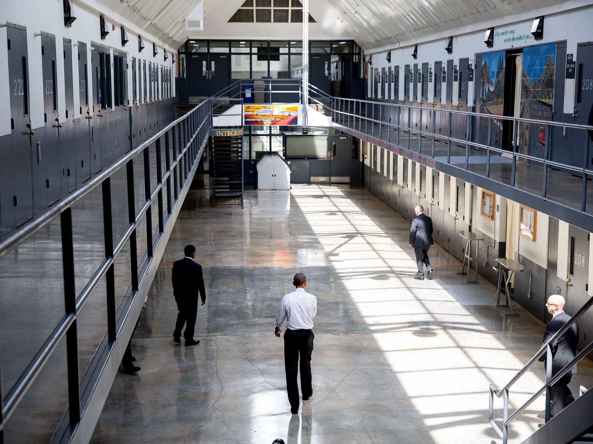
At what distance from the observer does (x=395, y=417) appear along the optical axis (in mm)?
8519

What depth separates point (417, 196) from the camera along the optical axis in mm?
21637

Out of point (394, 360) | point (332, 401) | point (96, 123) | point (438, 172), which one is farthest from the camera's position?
point (438, 172)

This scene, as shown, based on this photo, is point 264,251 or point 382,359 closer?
point 382,359

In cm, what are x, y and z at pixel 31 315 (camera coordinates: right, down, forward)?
(-153, 54, 372)

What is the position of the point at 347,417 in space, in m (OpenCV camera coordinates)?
(0.67, 2.57, 8.46)

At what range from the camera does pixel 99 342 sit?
3.37 metres

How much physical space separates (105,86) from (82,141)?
299 cm

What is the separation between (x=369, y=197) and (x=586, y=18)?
17754 millimetres

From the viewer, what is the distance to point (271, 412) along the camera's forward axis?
28.1 ft

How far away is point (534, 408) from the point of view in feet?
29.1

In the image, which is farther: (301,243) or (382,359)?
(301,243)

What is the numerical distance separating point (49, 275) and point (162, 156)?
870cm

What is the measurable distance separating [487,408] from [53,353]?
7162mm

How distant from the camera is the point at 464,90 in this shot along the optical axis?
1768 centimetres

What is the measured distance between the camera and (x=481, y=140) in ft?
53.6

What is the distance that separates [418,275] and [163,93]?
16.1 metres

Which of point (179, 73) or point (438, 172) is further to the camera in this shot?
point (179, 73)

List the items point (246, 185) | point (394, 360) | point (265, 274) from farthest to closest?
1. point (246, 185)
2. point (265, 274)
3. point (394, 360)

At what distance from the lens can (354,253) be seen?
18161 mm

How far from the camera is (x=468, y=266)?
579 inches

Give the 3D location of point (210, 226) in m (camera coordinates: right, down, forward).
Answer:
(-2.90, 0.15, 21.84)

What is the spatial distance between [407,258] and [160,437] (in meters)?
10.8
